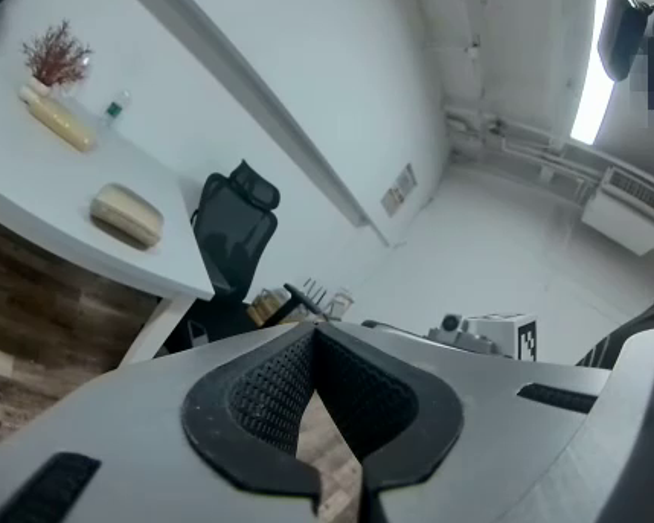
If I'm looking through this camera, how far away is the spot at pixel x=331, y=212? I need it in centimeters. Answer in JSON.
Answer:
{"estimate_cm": 210.7}
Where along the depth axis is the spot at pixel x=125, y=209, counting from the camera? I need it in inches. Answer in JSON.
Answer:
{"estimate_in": 13.9}
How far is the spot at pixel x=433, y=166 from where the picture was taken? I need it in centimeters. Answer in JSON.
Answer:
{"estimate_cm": 261.5}
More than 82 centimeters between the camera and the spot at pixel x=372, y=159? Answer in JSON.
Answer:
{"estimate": true}
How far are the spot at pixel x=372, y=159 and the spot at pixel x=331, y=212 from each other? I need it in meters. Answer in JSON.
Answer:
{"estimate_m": 0.615}
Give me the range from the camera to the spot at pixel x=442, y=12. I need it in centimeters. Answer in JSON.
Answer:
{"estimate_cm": 110.0}
